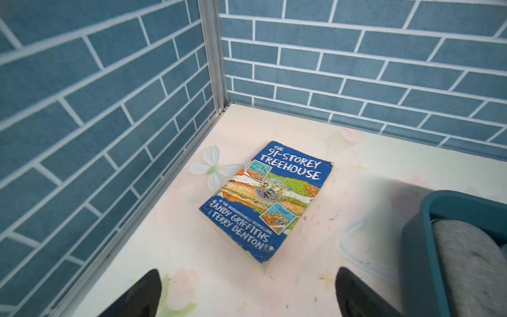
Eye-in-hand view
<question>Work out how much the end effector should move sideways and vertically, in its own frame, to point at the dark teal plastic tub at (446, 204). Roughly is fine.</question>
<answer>right 26 cm, down 6 cm</answer>
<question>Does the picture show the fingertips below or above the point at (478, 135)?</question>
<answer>below</answer>
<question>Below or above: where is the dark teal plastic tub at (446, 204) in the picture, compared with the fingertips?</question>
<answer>above</answer>
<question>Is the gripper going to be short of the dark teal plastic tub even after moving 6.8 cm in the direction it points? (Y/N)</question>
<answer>Y</answer>
